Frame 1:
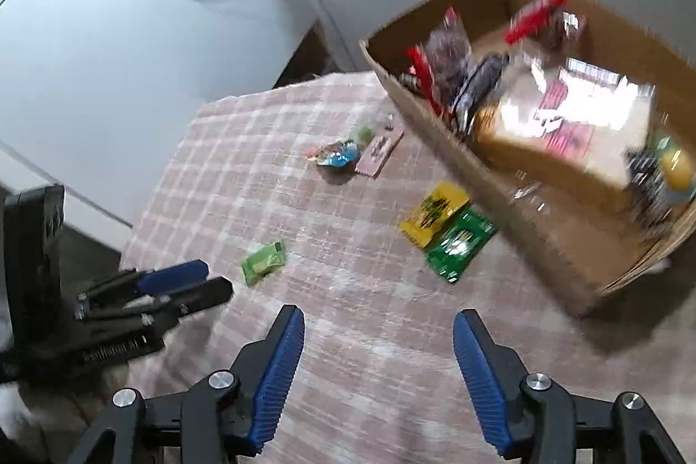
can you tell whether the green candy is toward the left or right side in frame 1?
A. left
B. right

B

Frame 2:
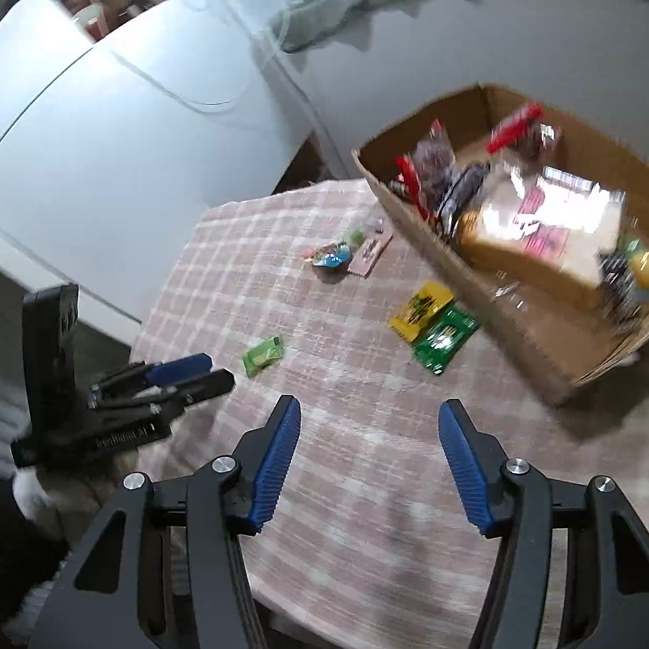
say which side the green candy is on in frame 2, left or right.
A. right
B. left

A

